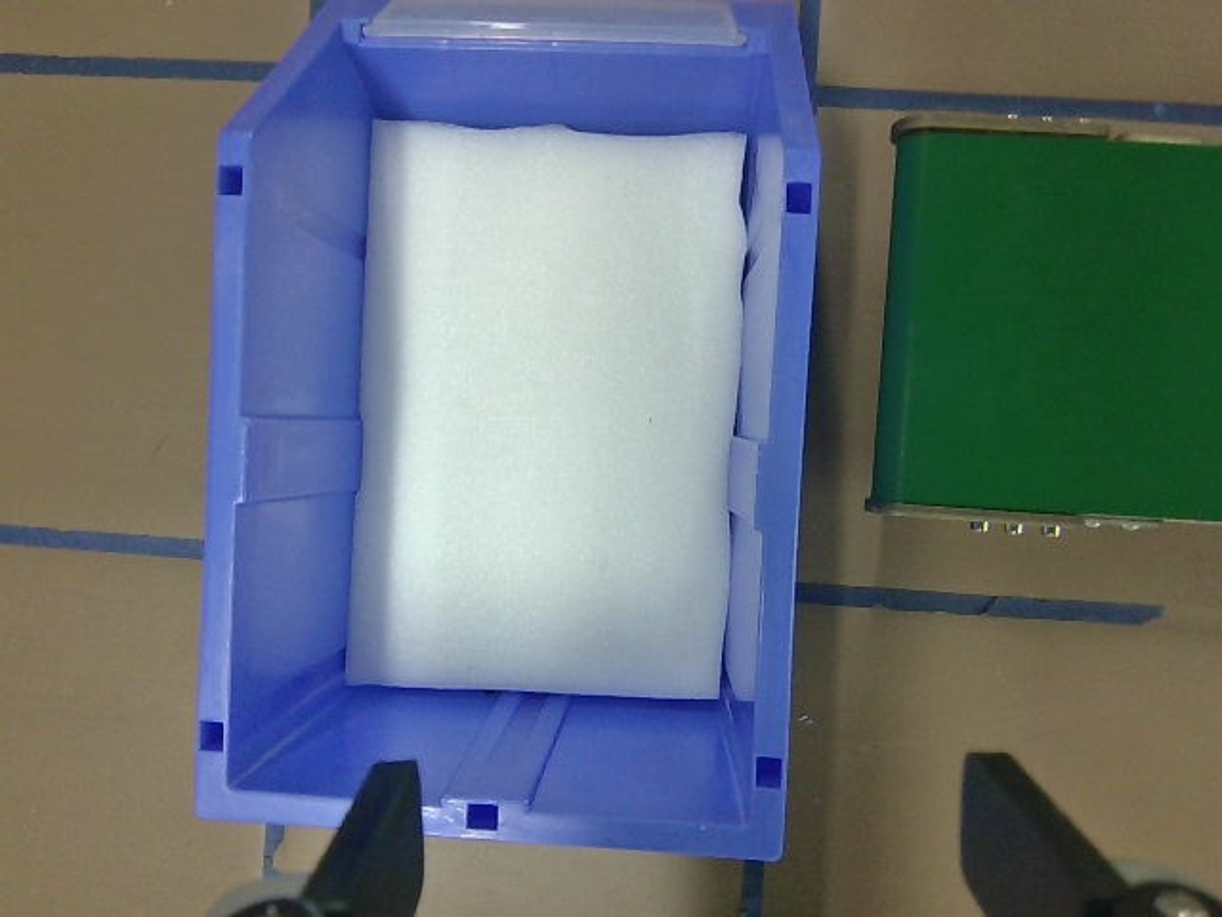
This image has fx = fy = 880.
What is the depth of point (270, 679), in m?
0.326
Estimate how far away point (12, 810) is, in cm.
44.6
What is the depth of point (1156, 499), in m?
0.341
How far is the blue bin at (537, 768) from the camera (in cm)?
33.2
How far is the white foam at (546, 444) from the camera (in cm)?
38.7
